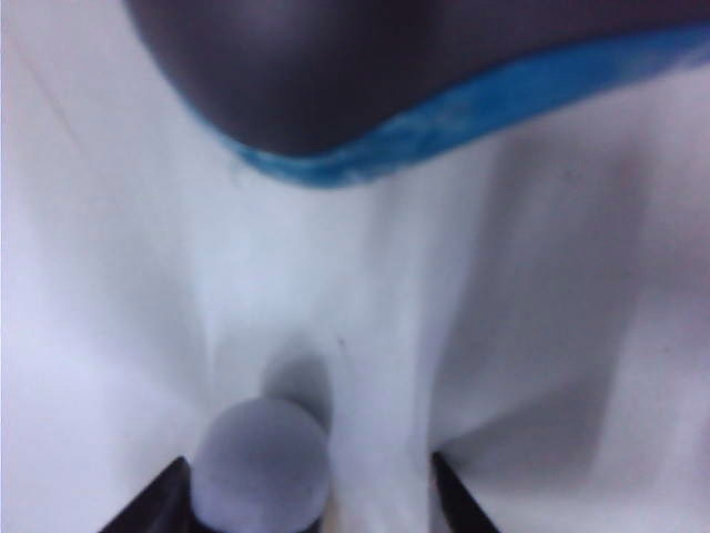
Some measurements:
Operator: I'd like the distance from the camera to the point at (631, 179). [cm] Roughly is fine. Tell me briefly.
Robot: The point at (631, 179) has a depth from the camera of 8 centimeters.
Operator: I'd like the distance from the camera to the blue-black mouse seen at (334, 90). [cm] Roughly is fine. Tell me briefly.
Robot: The blue-black mouse seen at (334, 90) has a depth from the camera of 8 centimeters.
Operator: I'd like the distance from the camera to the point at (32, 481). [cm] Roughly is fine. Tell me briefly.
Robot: The point at (32, 481) has a depth from the camera of 15 centimeters.
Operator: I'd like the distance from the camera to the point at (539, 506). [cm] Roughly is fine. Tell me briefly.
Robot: The point at (539, 506) has a depth from the camera of 10 centimeters.
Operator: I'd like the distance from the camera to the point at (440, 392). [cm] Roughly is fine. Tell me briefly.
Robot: The point at (440, 392) has a depth from the camera of 10 centimeters.
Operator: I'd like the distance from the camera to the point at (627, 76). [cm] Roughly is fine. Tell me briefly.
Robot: The point at (627, 76) has a depth from the camera of 7 centimeters.
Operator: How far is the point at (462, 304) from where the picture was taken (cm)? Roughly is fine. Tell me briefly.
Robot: The depth of the point at (462, 304) is 9 centimeters.
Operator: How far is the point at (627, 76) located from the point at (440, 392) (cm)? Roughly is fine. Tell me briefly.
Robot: As the crow flies, the point at (627, 76) to the point at (440, 392) is 6 centimeters.
